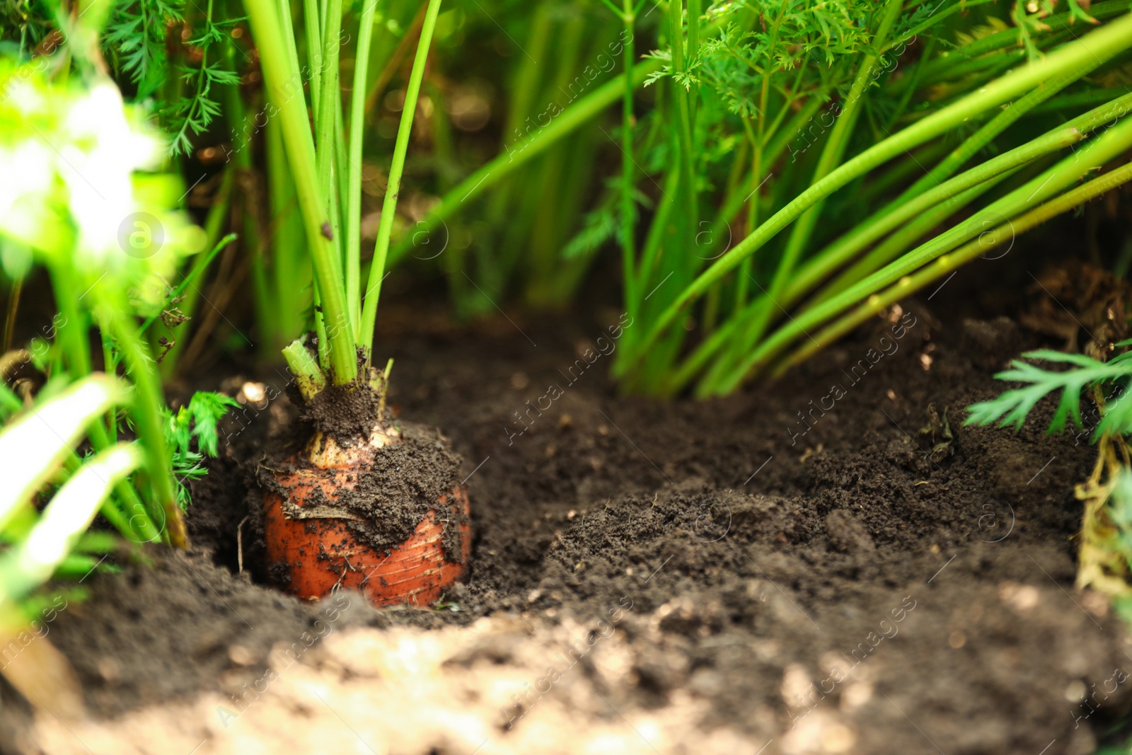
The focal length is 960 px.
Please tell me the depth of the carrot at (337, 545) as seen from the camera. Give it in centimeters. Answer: Around 18.4 cm.
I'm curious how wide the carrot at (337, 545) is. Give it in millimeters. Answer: Around 41 mm.
